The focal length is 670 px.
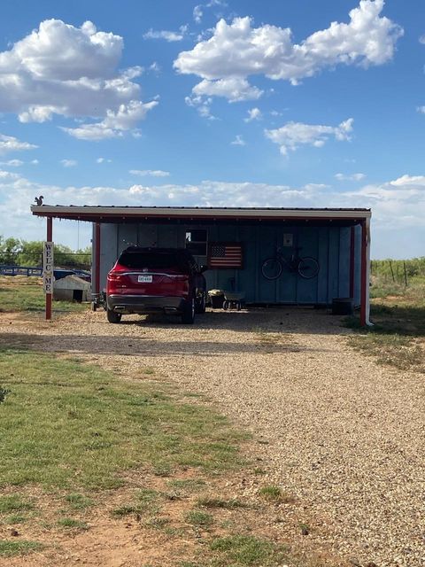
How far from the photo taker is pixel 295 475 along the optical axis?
4.66 meters

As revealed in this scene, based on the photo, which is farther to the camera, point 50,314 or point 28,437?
point 50,314

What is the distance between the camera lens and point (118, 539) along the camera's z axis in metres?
3.53

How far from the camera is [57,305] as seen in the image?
774 inches

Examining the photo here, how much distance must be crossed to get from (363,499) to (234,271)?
16.1m

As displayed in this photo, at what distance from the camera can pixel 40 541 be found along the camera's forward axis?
3.46m

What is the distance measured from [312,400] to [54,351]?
4796 mm

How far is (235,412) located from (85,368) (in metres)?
2.97

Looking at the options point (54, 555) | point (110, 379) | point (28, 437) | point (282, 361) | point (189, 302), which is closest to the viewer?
point (54, 555)

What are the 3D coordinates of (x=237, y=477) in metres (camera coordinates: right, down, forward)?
(0.17, 1.34, 4.61)

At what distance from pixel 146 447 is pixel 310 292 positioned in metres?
15.5

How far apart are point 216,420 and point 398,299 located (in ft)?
67.9

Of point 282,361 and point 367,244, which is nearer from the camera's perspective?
point 282,361

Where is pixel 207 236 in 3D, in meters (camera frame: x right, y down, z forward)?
(-0.15, -1.40, 20.14)

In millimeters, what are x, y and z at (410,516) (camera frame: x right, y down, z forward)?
(1167, 1371, 3938)

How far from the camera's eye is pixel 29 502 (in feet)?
13.0

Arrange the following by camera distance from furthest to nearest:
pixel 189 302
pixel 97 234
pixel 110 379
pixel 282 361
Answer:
pixel 97 234
pixel 189 302
pixel 282 361
pixel 110 379

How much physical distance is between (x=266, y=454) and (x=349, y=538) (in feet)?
5.18

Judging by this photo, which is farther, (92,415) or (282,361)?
(282,361)

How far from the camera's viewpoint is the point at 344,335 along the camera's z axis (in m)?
13.8

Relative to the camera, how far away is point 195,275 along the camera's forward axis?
15508 mm

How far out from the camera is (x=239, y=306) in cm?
1942

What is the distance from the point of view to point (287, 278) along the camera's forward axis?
20203 mm
